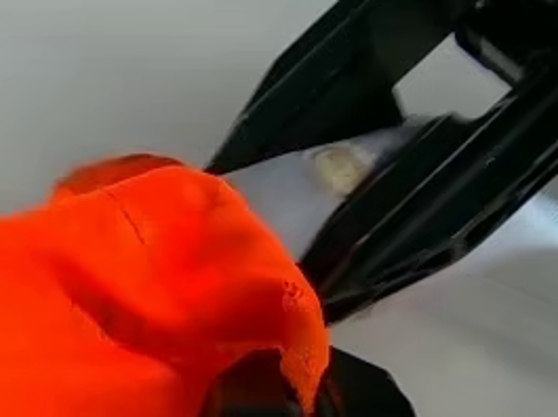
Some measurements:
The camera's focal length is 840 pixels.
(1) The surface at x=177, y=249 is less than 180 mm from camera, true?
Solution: Yep.
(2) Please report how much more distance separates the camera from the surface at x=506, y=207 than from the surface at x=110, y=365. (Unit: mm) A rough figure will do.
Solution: 28 mm.
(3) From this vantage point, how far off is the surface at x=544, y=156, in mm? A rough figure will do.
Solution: 136 mm.
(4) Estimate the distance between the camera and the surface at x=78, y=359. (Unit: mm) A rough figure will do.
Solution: 108 mm.
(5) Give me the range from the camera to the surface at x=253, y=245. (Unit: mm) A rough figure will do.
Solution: 104 mm.
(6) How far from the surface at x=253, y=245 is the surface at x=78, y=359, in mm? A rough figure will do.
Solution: 28 mm.
